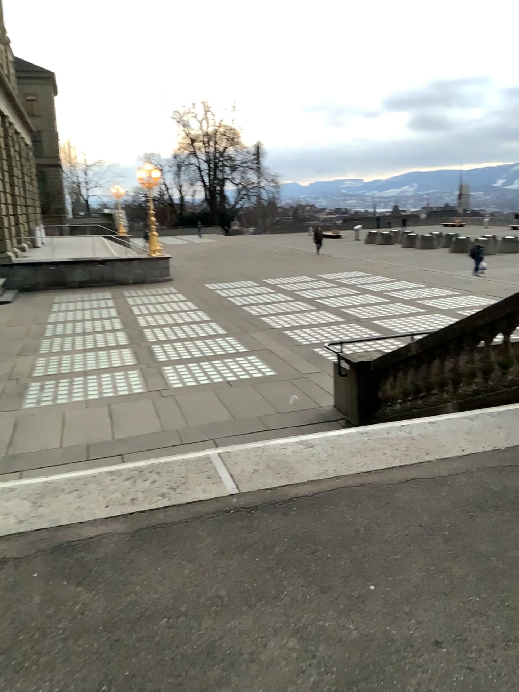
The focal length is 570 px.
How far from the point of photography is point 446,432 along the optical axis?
12.6ft

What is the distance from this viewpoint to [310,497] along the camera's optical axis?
305cm

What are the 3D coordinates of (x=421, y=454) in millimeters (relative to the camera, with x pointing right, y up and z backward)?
(1004, -711, -3525)

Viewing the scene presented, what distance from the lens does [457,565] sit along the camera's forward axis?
8.04 feet

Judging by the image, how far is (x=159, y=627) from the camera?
2135 millimetres

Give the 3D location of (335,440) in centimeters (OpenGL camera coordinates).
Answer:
(51, -67, -378)

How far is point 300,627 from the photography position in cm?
212

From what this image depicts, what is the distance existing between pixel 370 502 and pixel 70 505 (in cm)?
158

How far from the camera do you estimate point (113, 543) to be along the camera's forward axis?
270cm

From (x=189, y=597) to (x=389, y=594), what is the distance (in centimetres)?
80

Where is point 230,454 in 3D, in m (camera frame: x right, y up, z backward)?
(-0.18, -0.74, -3.67)

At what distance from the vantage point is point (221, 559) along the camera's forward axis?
2.54 m

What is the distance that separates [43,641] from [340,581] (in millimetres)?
1162

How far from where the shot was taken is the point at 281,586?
2344 millimetres

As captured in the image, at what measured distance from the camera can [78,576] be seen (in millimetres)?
2457

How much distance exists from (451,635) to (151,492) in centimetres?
171
